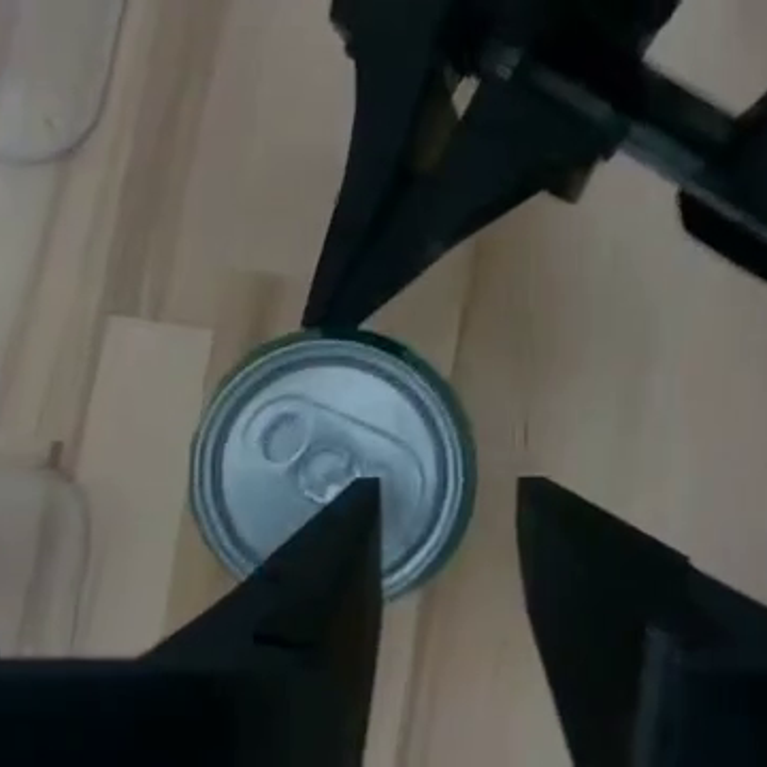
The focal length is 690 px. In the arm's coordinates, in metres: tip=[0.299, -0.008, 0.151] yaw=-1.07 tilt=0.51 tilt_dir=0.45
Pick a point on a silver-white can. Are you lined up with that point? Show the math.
Silver-white can: at (333, 412)
Spot straight below the gripper: (424, 509)
Error right in the image ≈ -0.018 m
Error up in the image ≈ 0.020 m
Image right, in the arm's axes = (cos(yaw), sin(yaw)) = (cos(-1.07), sin(-1.07)) = (0.480, -0.877)
Image up, in the arm's axes = (-sin(yaw), cos(yaw)) = (0.877, 0.480)
Move = error right · image right + error up · image up = -0.018 · (0.480, -0.877) + 0.020 · (0.877, 0.480) = (0.009, 0.025) m
Goal = tip + move = (0.299, -0.008) + (0.009, 0.025) = (0.308, 0.017) m
Distance to move = √(0.009² + 0.025²) = 0.027 m
Lined up (within 0.02 m)? 0.027 ≥ 0.02, so no
